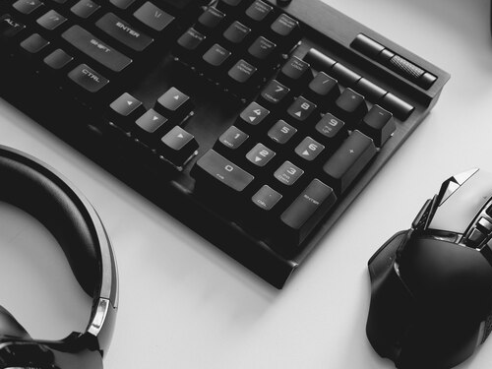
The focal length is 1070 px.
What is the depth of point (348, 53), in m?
0.69
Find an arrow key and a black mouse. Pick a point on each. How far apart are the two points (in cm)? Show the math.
Arrow key: pixel (178, 146), depth ≈ 63.3 cm
Black mouse: pixel (451, 272), depth ≈ 57.6 cm
Offset across the image ≈ 16.8 cm
Depth offset = 63.3 − 57.6 = 5.7 cm
Total distance = √(offset across the image² + depth offset²) = √(16.8² + 5.7²) = 17.7 cm
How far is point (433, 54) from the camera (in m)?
0.73
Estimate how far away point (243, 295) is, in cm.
62.4
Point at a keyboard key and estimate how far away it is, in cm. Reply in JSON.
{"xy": [95, 48], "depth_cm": 66.2}
